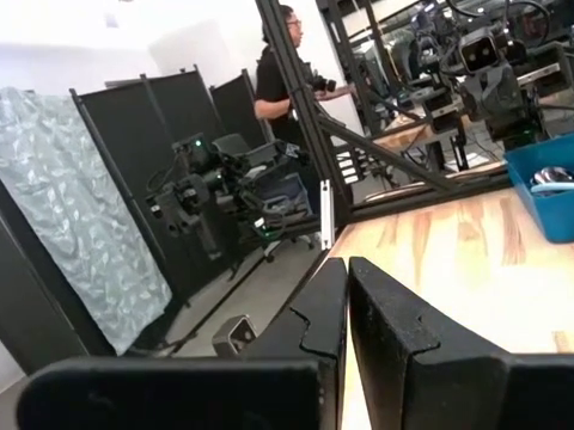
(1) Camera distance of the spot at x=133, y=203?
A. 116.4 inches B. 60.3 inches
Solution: A
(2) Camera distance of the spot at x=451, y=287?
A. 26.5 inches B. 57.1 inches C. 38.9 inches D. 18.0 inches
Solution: D
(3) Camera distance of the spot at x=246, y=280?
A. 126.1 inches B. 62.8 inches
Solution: A
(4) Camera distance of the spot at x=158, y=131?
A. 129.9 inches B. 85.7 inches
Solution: A
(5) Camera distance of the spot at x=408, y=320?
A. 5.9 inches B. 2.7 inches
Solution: B
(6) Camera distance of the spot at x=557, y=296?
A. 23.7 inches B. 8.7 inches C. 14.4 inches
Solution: C
